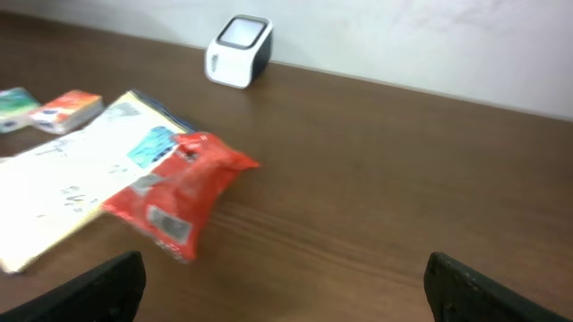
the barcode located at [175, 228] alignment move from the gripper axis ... left 9.8 centimetres / down 9.3 centimetres
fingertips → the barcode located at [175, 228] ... 19.4 centimetres
